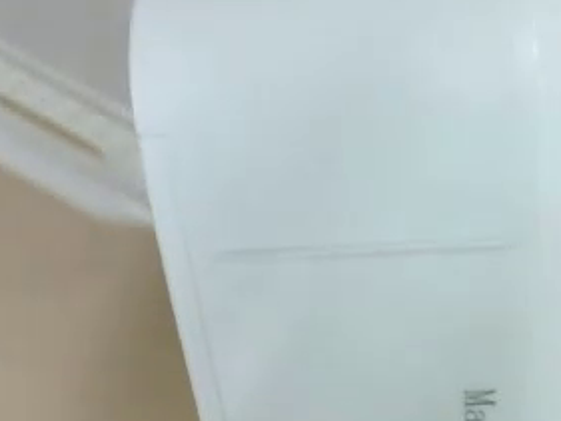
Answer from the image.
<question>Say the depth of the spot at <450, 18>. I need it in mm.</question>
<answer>~64 millimetres</answer>
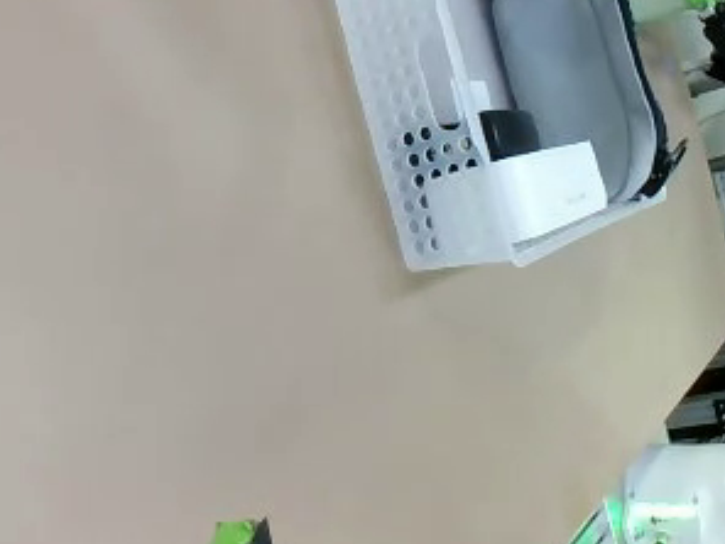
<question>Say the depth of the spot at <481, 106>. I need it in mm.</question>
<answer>~612 millimetres</answer>
